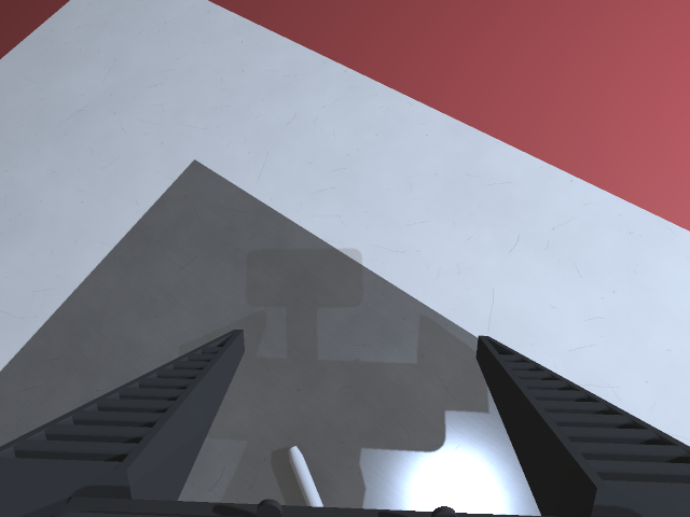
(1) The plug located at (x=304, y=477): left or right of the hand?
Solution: Left
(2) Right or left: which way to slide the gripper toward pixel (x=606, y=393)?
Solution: Right
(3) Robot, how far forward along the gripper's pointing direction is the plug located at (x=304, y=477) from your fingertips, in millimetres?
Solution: 62mm
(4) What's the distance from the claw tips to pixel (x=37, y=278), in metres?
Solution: 0.334m
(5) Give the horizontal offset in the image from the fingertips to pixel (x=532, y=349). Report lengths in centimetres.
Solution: 11.9cm right
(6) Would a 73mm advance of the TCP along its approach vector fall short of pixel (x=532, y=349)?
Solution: Yes
